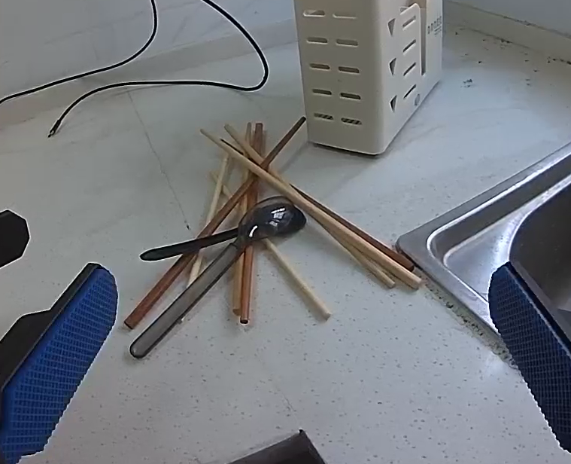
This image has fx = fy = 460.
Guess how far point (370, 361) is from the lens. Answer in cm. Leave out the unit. 24.9
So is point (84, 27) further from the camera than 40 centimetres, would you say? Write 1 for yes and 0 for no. 1
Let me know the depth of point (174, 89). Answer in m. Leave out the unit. 0.597
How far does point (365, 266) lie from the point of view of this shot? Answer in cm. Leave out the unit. 30.2
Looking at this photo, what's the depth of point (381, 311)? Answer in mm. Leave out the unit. 276
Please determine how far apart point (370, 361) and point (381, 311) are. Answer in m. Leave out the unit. 0.037
